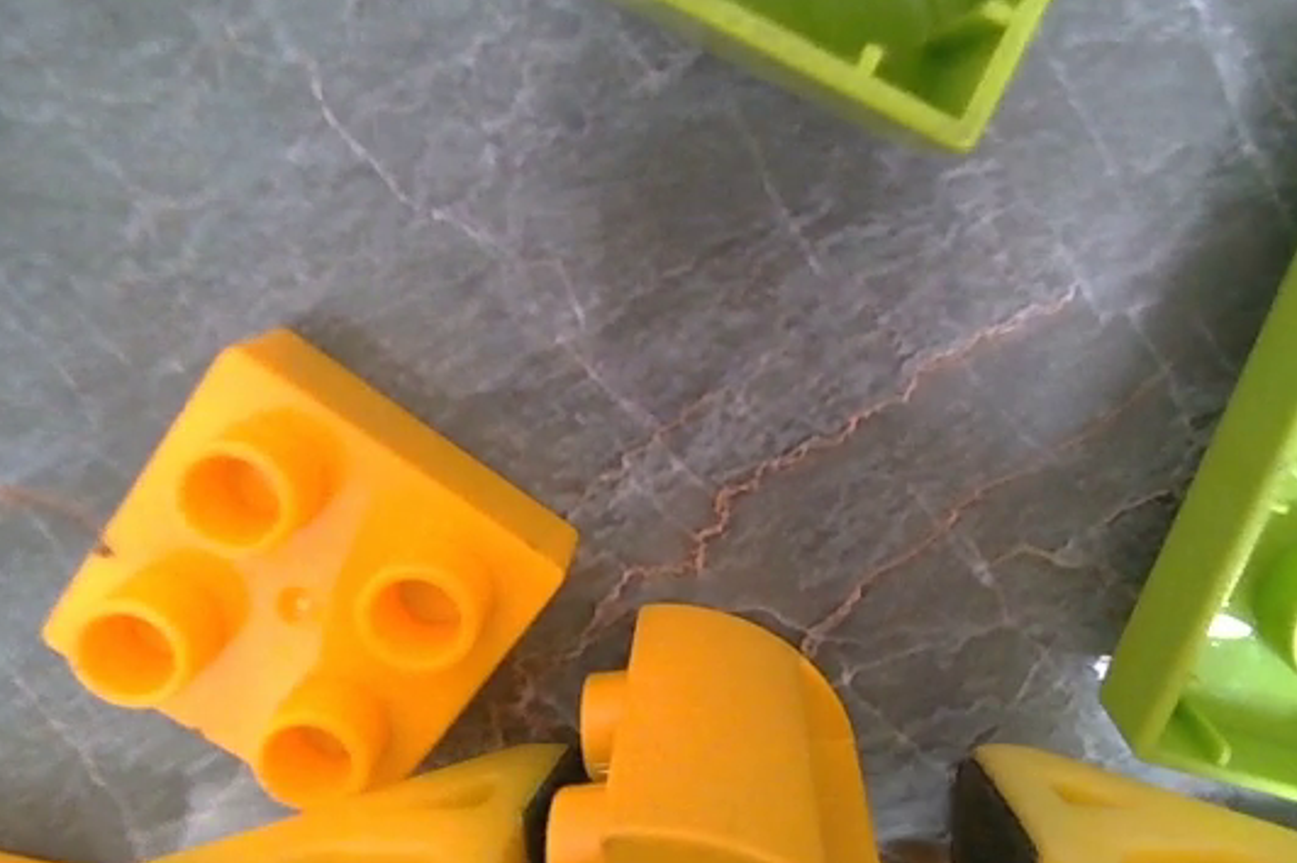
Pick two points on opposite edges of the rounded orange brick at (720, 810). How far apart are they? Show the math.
Real size ≈ 2.5 cm
Edge pixels: (552, 810), (869, 810)
Size in pixels = 869 − 552 = 317 px
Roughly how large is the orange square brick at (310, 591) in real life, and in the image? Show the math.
Real size ≈ 3.1 cm
Edge pixels: (139, 477), (468, 696)
Size in pixels = √((468 − 139)² + (696 − 477)²) = 395 px
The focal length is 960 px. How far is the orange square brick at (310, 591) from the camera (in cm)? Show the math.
Distance = focal length × real size ÷ size in pixels = 960 × 3.1 ÷ 395 = 7.5 cm
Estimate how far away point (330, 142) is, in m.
0.08
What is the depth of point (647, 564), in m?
0.09
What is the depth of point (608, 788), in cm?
7.0
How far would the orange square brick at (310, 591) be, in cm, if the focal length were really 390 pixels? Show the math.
Distance = focal length × real size ÷ size in pixels = 390 × 3.1 ÷ 395 = 3.1 cm
